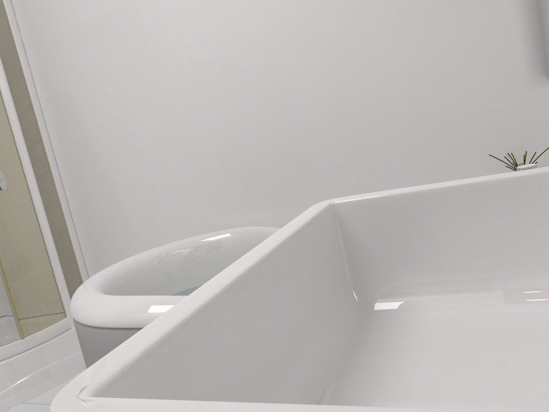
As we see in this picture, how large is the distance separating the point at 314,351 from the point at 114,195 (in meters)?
2.27

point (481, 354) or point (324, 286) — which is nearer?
point (481, 354)

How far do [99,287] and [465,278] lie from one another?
1.42 metres

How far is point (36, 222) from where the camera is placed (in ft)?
8.54

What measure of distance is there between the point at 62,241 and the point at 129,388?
2.65 meters

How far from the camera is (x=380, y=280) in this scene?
84 cm

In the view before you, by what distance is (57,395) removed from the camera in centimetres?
32

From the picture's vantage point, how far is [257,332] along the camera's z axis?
0.54 metres

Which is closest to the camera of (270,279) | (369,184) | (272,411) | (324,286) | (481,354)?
(272,411)

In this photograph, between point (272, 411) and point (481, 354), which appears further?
point (481, 354)

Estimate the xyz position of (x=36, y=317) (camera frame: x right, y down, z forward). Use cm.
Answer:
(-126, 58, 254)

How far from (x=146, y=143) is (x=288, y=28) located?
965 millimetres

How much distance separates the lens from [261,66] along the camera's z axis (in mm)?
2217

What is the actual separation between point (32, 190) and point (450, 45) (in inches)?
85.8

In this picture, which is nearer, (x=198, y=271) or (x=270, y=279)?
(x=270, y=279)

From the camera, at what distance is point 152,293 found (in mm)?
2159

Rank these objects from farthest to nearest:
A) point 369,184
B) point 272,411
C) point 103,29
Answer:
1. point 103,29
2. point 369,184
3. point 272,411

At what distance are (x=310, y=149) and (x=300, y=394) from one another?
67.2 inches

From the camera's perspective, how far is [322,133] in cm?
218

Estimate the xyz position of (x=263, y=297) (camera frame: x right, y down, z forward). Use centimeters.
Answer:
(-1, 11, 56)

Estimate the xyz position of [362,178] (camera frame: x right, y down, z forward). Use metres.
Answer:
(0.39, -0.12, 2.15)

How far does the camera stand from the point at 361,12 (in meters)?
2.00

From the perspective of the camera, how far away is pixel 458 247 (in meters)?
0.78
